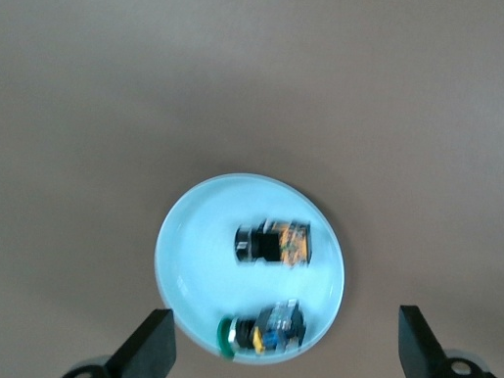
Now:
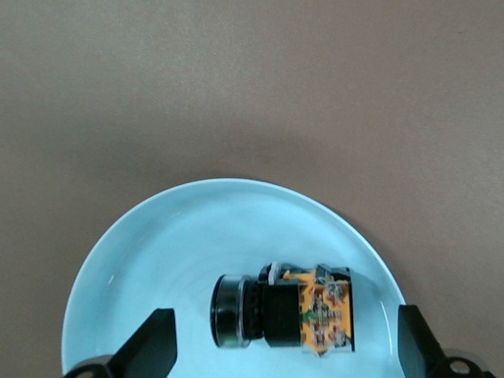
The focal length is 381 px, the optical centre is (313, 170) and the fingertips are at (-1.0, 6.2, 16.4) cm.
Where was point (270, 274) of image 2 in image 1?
[265, 226]
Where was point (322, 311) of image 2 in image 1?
[292, 245]
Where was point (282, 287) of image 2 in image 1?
[271, 235]
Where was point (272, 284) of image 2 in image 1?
[265, 231]
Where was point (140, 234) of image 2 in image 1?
[195, 203]
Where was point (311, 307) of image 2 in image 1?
[286, 242]
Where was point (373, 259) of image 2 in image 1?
[323, 221]
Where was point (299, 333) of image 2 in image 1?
[280, 256]
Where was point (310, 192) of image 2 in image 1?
[293, 181]
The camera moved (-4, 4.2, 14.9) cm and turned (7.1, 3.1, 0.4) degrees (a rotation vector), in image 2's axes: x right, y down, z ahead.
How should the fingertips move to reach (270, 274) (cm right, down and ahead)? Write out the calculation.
Match in image 1: (265, 226)
Lens distortion: small
Corrected for the turn = (265, 226) rotated by (-7.1, -3.1, -0.4) degrees = (243, 277)
Parallax in x = 243 - 270 = -27 px
Pixels from centre = 243 - 313 = -70 px
Depth = (focal length · move right - pixels from centre · move ahead) / parallax = (381 · (-4) - (-70) · 14.9) / (-27) = (-1524 - (-1043)) / (-27) = -481 / (-27) = 17.8 cm
Right of the camera = (x - centre x) · depth / focal length = (270 - 313) · 17.8 / 381 = -2.0 cm
Down from the camera = (y - centre y) · depth / focal length = (274 - 170) · 17.8 / 381 = 4.9 cm
From the fingertips = (right, down, depth) - fingertips = (-2.0, 4.9, 17.8) - (-1.0, 6.2, 16.4) = (-1.0, -1.3, 1.4) cm
Between the fingers? maybe
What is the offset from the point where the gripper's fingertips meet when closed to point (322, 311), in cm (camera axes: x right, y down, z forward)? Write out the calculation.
Match in image 1: (292, 245)
Lens distortion: small
Corrected for the turn = (292, 245) rotated by (-7.1, -3.1, -0.4) degrees = (271, 296)
Parallax in x = 271 - 322 = -51 px
Pixels from centre = 271 - 313 = -42 px
Depth = (focal length · move right - pixels from centre · move ahead) / parallax = (381 · (-4) - (-42) · 14.9) / (-51) = (-1524 - (-625.8)) / (-51) = -898.2 / (-51) = 17.6 cm
Right of the camera = (x - centre x) · depth / focal length = (322 - 313) · 17.6 / 381 = 0.4 cm
Down from the camera = (y - centre y) · depth / focal length = (311 - 170) · 17.6 / 381 = 6.5 cm
From the fingertips = (right, down, depth) - fingertips = (0.4, 6.5, 17.6) - (-1.0, 6.2, 16.4) = (1.4, 0.3, 1.2) cm
Between the fingers? maybe
